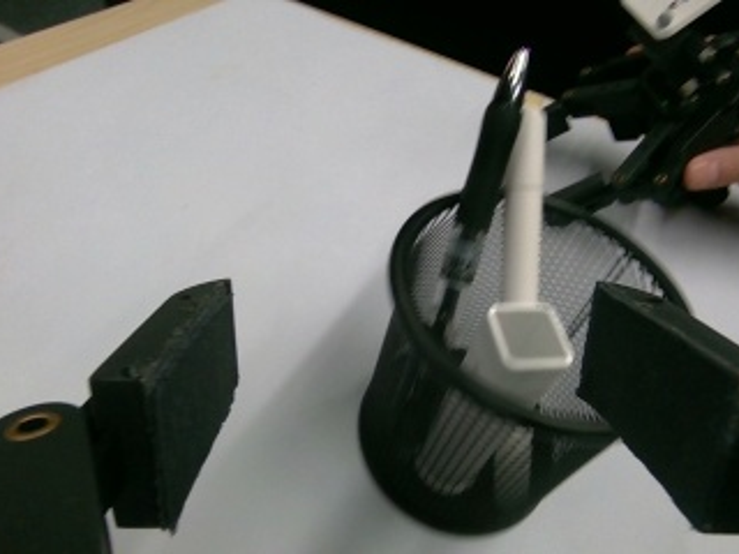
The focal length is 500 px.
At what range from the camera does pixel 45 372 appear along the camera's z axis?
208 millimetres

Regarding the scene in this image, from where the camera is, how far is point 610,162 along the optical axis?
0.379 metres

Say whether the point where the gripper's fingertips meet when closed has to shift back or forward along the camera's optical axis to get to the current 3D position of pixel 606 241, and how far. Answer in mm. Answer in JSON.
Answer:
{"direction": "forward", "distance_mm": 55}

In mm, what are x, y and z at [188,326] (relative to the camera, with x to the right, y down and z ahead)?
(-29, 8, 79)

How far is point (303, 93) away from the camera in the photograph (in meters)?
0.384

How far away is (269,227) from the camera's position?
11.21 inches

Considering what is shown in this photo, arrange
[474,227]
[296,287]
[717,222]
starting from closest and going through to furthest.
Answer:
[474,227] → [296,287] → [717,222]

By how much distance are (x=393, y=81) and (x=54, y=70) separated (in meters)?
0.255

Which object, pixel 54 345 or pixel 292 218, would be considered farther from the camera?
pixel 292 218

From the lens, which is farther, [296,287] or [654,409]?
[296,287]

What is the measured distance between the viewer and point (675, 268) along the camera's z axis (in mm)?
308

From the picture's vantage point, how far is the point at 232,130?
1.116 feet

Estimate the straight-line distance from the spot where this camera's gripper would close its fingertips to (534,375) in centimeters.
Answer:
3.6

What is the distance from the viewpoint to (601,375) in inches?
3.67

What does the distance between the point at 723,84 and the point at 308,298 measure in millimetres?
244

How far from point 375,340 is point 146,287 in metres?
0.115

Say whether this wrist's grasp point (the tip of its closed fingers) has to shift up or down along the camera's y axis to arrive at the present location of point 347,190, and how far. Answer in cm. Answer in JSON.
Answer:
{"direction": "up", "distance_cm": 6.2}

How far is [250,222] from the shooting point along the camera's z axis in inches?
11.23

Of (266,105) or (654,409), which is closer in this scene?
(654,409)

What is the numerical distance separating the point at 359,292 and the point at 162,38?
304 millimetres

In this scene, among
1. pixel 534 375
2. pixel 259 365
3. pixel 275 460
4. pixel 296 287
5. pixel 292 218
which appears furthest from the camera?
pixel 292 218

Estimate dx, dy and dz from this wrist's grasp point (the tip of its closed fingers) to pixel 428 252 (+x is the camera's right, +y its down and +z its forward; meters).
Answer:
(0.010, -0.015, 0.049)

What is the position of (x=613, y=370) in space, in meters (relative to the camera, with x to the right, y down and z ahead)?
(0.044, 0.017, 0.090)

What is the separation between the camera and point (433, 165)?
347 mm

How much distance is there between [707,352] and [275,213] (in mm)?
249

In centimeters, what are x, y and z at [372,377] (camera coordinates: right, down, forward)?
(0.1, 4.2, 21.0)
